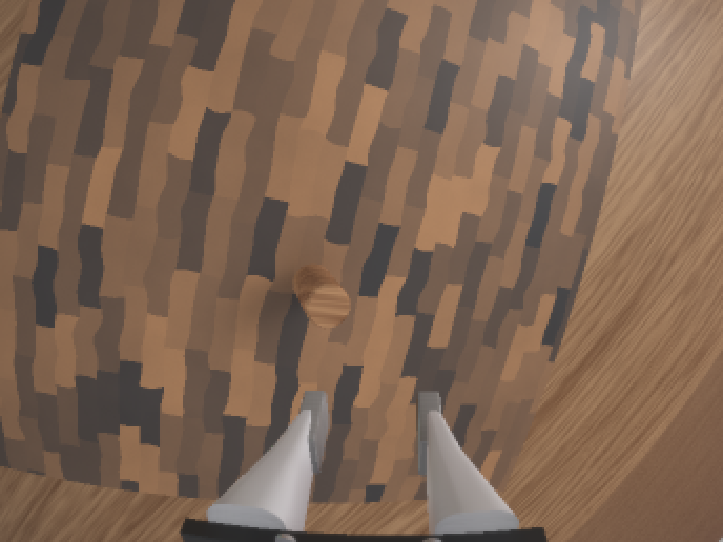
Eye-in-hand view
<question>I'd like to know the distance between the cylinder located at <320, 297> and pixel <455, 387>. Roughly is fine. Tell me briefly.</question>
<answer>Around 15 cm, point to point.</answer>
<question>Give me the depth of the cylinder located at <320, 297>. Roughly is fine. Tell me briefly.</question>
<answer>Approximately 24 cm.</answer>
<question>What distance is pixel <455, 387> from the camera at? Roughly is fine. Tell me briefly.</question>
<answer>Approximately 33 cm.</answer>
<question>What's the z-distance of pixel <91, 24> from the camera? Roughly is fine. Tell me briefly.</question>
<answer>Somewhere near 21 cm.</answer>
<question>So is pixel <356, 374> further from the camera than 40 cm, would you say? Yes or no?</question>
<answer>No</answer>
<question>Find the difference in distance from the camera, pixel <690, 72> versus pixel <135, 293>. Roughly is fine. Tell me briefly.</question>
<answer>Approximately 8 cm.</answer>
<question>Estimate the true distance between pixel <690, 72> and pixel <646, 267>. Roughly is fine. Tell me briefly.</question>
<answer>19 cm</answer>
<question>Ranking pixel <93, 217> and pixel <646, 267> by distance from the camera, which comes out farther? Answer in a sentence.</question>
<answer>Pixel <646, 267> is further away.</answer>
